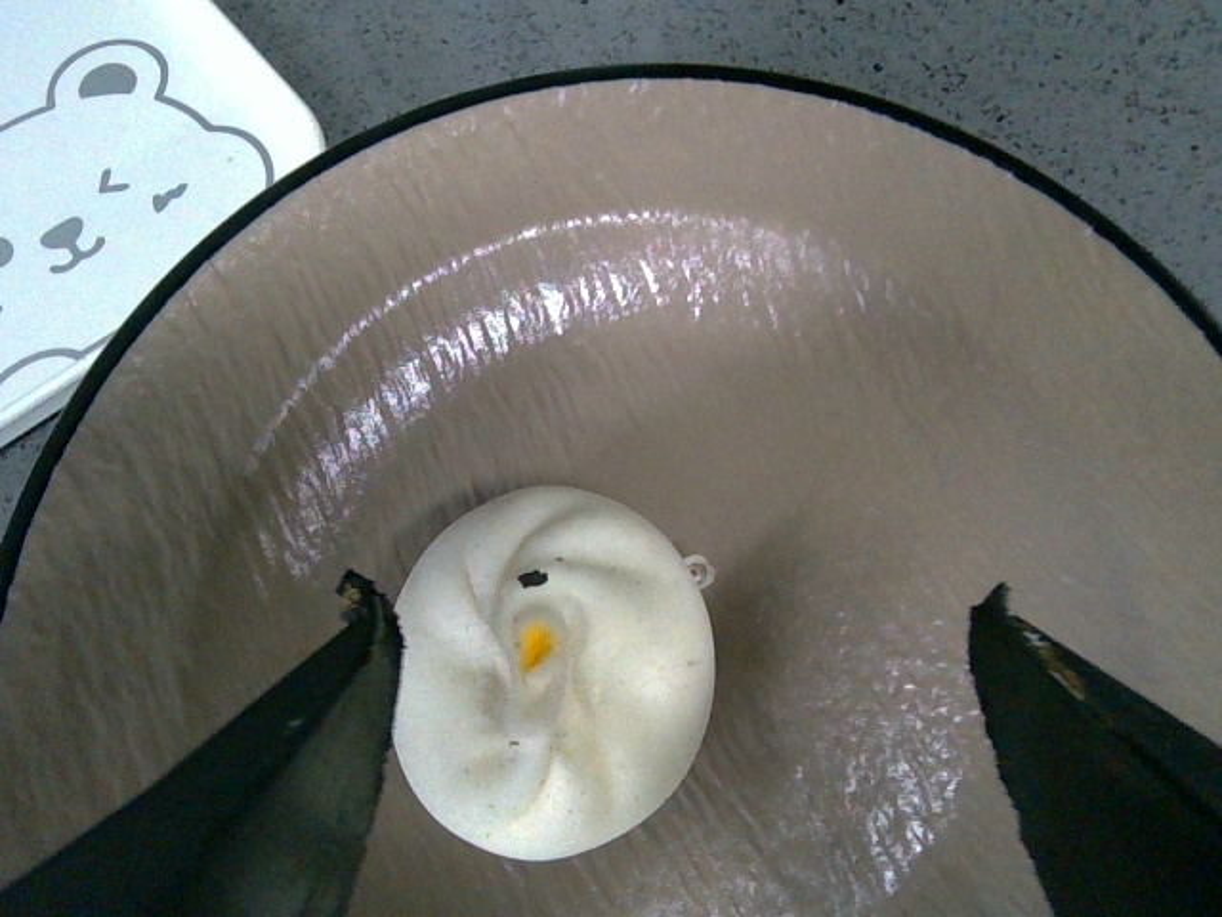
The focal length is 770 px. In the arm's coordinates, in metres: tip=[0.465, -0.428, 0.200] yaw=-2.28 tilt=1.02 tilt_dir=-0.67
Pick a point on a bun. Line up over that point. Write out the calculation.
Bun: pixel (556, 700)
Where the gripper would land: (670, 670)
Gap right in the picture ≈ -0.017 m
Gap up in the picture ≈ -0.004 m
Picture right, in the arm's axes = (cos(yaw), sin(yaw)) = (cos(-2.28), sin(-2.28)) = (-0.651, -0.759)
Picture up, in the arm's axes = (-sin(yaw), cos(yaw)) = (0.759, -0.651)
Move = gap right × picture right + gap up × picture up = -0.017 × (-0.651, -0.759) + (-0.004) × (0.759, -0.651) = (0.008, 0.016) m
Goal = tip + move = (0.465, -0.428) + (0.008, 0.016) = (0.473, -0.412) m
Length of the move = √(0.008² + 0.016²) = 0.018 m
Already lined up (within 0.02 m)? 0.018 < 0.02, so yes
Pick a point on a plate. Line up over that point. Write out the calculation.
Plate: pixel (762, 342)
Where the gripper would land: (670, 670)
Gap right in the picture ≈ 0.021 m
Gap up in the picture ≈ 0.071 m
Picture right, in the arm's axes = (cos(yaw), sin(yaw)) = (cos(-2.28), sin(-2.28)) = (-0.651, -0.759)
Picture up, in the arm's axes = (-sin(yaw), cos(yaw)) = (0.759, -0.651)
Move = gap right × picture right + gap up × picture up = 0.021 × (-0.651, -0.759) + 0.071 × (0.759, -0.651) = (0.040, -0.062) m
Goal = tip + move = (0.465, -0.428) + (0.040, -0.062) = (0.505, -0.490) m
Length of the move = √(0.040² + (-0.062)²) = 0.074 m
Already lined up (within 0.02 m)? 0.074 ≥ 0.02, so no
